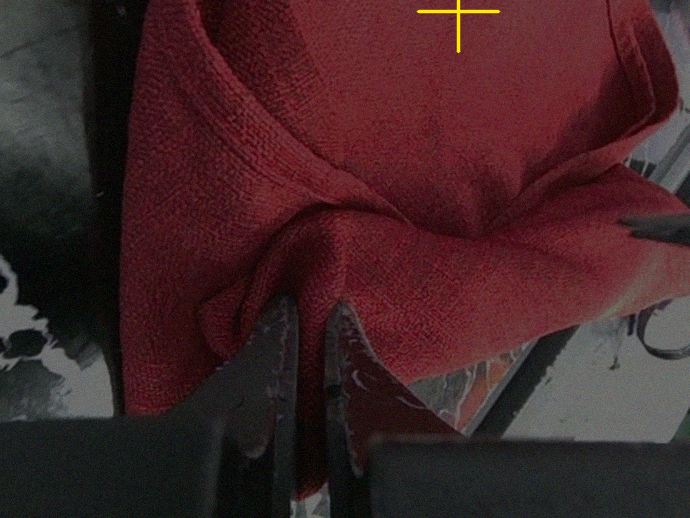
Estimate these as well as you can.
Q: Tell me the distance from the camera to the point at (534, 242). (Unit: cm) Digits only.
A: 20.2
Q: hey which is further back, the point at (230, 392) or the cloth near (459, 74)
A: cloth near (459, 74)
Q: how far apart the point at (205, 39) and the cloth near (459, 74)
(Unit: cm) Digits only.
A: 10.0
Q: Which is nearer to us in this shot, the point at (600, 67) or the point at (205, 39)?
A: point at (205, 39)
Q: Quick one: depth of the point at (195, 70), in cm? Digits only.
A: 10.7
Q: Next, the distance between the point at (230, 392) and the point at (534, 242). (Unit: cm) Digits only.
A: 13.7
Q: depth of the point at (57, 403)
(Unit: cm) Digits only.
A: 12.3
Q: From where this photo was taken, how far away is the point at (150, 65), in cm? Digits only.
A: 10.7
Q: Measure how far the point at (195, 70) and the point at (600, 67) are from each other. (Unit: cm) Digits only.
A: 20.2
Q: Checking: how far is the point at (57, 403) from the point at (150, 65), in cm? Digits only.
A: 6.6
